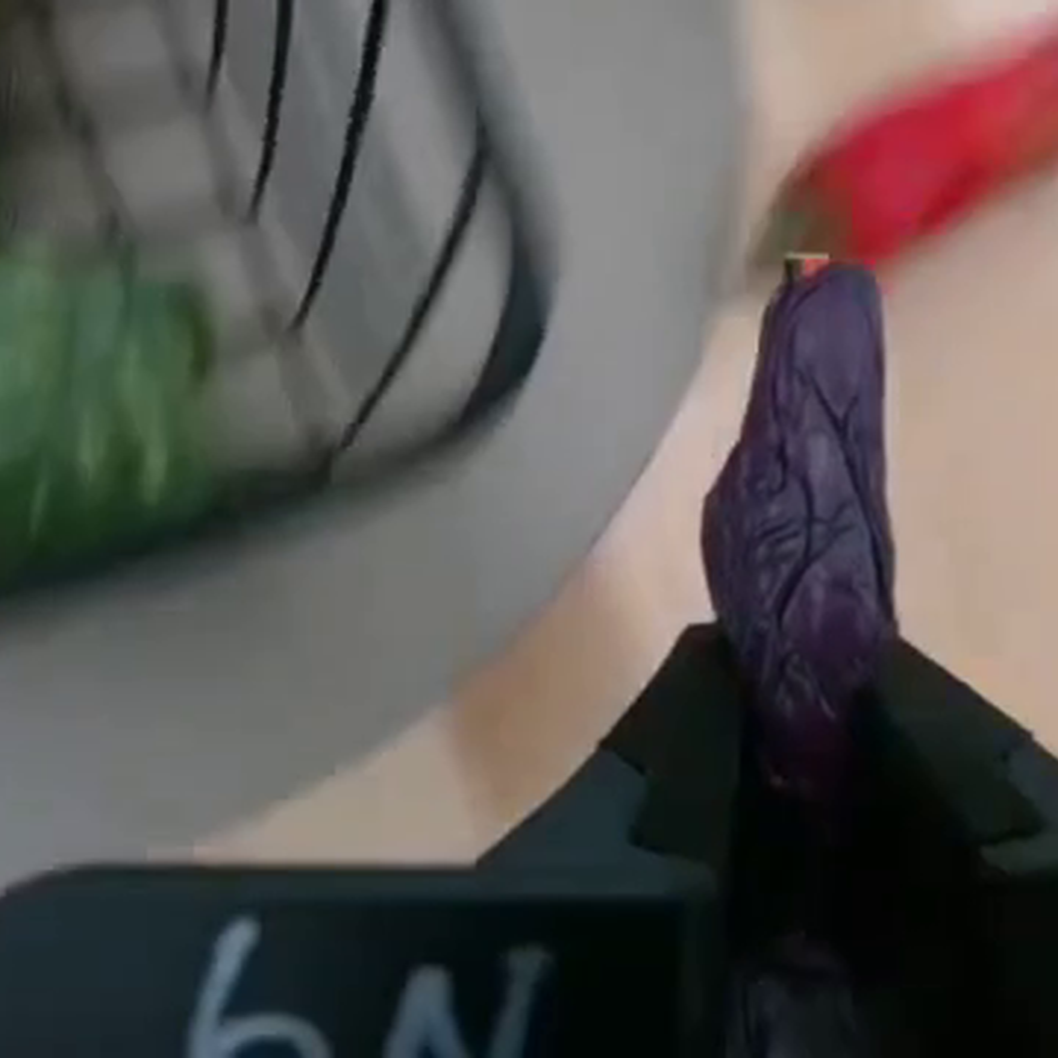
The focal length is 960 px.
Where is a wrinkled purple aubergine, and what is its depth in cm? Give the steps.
Position in the image: (797, 524)
Endpoints: (703, 539), (888, 532)
Span in pixels = sqrt((888 - 703)^2 + (539 - 532)^2) = 185 px
Real span ≈ 1.8 cm
Distance from the camera = focal length * real span / span in pixels = 960 * 1.8 / 185 = 9.3 cm
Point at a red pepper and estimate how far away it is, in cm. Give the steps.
Position in the image: (974, 130)
Endpoints: (959, 77), (1019, 178)
Span in pixels = sqrt((1019 - 959)^2 + (178 - 77)^2) = 117 px
Real span ≈ 3.0 cm
Distance from the camera = focal length * real span / span in pixels = 960 * 3.0 / 117 = 24.6 cm
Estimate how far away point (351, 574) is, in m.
0.212
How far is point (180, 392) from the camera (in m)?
0.160
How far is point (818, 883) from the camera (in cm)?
8.5
